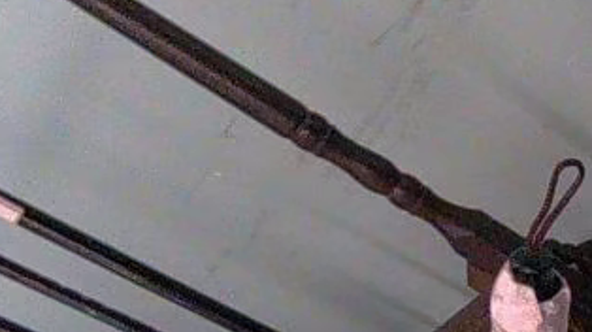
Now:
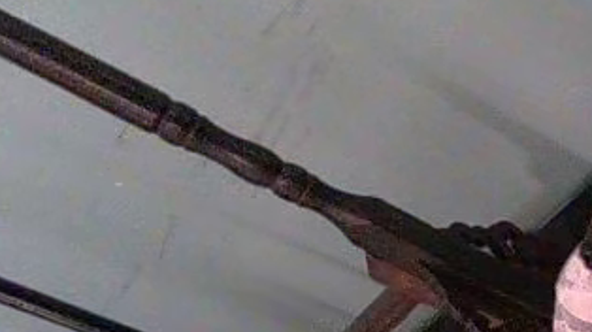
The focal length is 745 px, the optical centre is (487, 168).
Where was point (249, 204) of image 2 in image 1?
[344, 203]
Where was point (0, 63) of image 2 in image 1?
[128, 56]
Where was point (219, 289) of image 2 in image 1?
[300, 279]
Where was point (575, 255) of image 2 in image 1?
moved
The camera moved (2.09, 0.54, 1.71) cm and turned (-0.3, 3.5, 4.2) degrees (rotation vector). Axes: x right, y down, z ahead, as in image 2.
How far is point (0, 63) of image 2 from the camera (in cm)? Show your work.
In image 1: (128, 56)
Lens distortion: too large to triangulate
Depth by eye ≈ 36.3 cm
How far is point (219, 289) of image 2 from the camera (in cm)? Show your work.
In image 1: (300, 279)
Lens distortion: small
Without the rotation = (300, 279) rotated by (0.3, -3.5, -4.2) degrees = (260, 292)
Disparity in x = 260 - 219 = 41 px
Pixels from centre = 260 - 487 = -227 px
Depth = (focal length · move right - pixels from centre · move ahead) / disparity = (745 · 2.09 - (-227) · 1.71) / 41 = (1557.05 - (-388.17)) / 41 = 1945.22 / 41 = 47.4 cm
